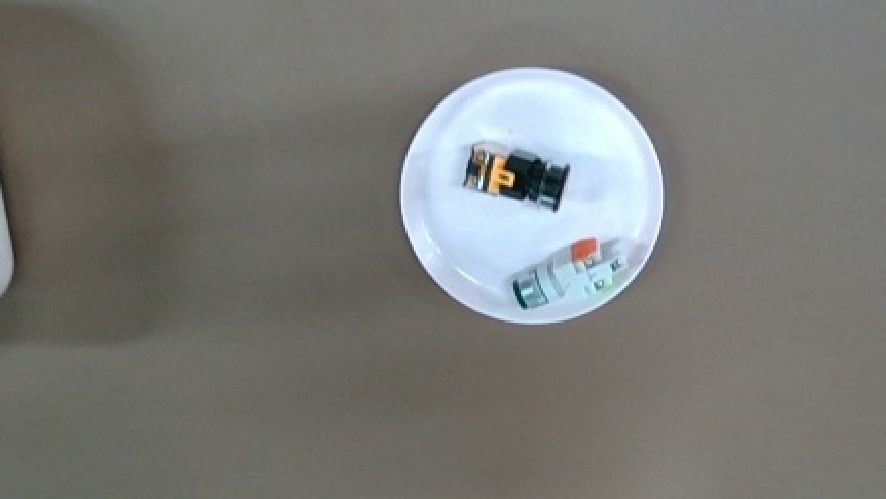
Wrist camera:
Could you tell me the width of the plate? about 0.186 m
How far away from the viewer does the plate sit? about 0.572 m
